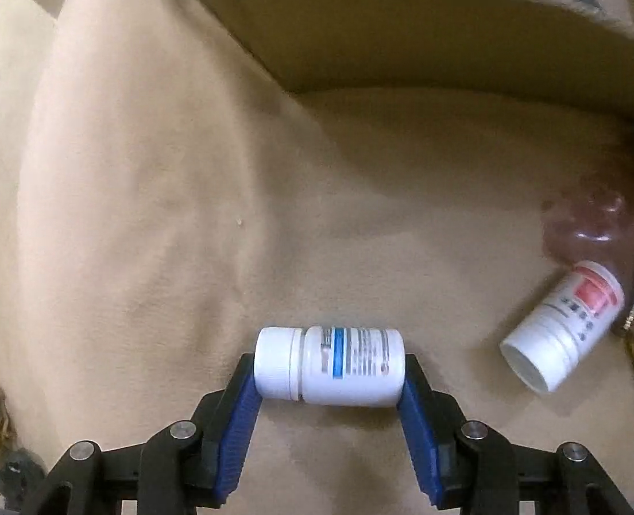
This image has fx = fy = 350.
In the depth comparison of the white pill bottle at column 331, row 366 and the tan bed cover at column 149, row 201, the closer one is the white pill bottle.
Looking at the red label at column 594, row 294 and pixel column 513, row 136, what sits nearer the lens is the red label at column 594, row 294.
Between pixel column 261, row 340 and pixel column 138, row 45, the one that lies farther from the camera is pixel column 138, row 45.
In this image, the depth of pixel column 596, row 413 is roughly 110 millimetres.
Pixel column 391, row 498 has a depth from the camera of 118 millimetres.
The camera is separated from pixel column 384, row 86 by 128 millimetres.
Pixel column 619, row 301 sits 95 millimetres from the camera.
Taking depth into account, the white pill bottle at column 331, row 366 and the red label at column 594, row 294 are 95 millimetres apart.
